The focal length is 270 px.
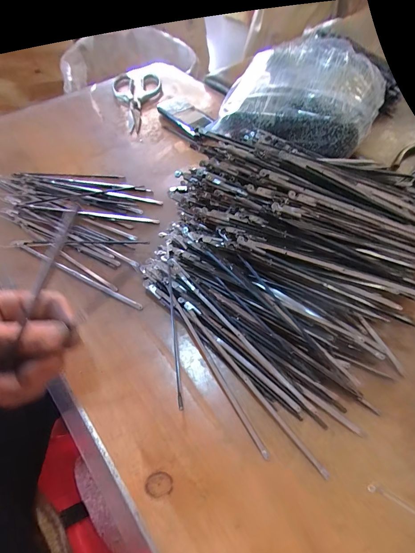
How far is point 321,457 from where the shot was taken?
0.218 metres

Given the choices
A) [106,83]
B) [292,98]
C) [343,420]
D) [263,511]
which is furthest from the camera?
[106,83]

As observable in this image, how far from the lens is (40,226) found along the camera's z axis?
357 mm

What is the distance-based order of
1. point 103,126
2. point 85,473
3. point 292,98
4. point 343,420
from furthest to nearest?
point 85,473 > point 103,126 > point 292,98 > point 343,420

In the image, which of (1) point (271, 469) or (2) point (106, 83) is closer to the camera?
(1) point (271, 469)

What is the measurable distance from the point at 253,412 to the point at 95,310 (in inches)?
7.41

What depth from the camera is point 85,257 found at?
33.3 centimetres

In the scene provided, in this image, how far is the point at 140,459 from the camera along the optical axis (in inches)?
8.69

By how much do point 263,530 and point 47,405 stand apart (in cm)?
27.9

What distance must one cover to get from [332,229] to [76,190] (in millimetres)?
344

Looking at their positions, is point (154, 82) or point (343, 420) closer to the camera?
point (343, 420)

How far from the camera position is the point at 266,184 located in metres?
0.256

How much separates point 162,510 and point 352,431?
0.534ft

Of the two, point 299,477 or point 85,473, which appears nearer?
point 299,477

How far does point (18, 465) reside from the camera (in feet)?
1.022

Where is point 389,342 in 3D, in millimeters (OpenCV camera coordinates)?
(177, 64, 265)

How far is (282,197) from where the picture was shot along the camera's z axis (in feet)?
0.840

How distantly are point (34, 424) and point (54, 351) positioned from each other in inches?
7.92

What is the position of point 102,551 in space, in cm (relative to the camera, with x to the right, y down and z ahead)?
(-13.8, 36.2, 35.9)

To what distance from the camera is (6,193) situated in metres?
0.394

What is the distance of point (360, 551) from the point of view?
0.186 metres

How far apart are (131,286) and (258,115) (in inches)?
12.30

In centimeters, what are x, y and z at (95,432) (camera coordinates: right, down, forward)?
(-9.6, 13.3, 23.3)
